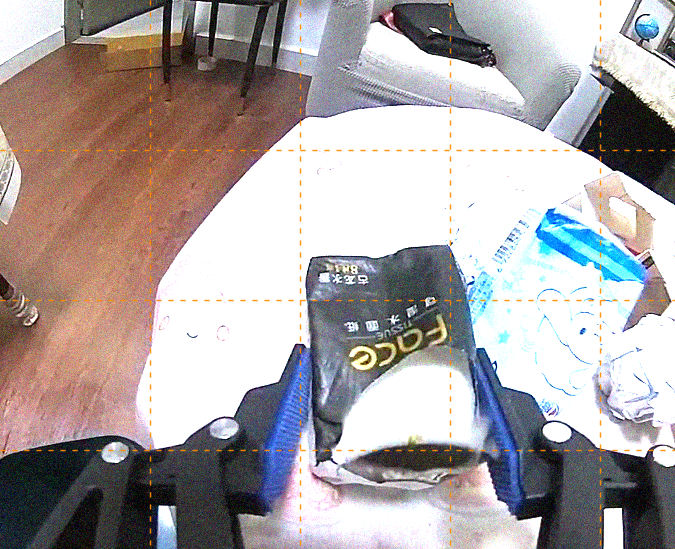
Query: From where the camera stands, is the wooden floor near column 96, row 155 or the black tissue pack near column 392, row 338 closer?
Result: black tissue pack
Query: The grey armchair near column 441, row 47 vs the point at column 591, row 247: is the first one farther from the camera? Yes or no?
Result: yes
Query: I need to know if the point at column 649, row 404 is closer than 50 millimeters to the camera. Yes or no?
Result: no
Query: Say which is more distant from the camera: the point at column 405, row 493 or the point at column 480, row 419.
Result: point at column 405, row 493
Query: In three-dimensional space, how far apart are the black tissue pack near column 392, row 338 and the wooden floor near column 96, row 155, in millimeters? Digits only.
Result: 1172
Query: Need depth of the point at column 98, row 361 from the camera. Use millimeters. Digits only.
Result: 611
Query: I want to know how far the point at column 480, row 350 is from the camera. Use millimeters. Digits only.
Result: 114
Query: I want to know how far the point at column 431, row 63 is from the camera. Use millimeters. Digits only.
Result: 901
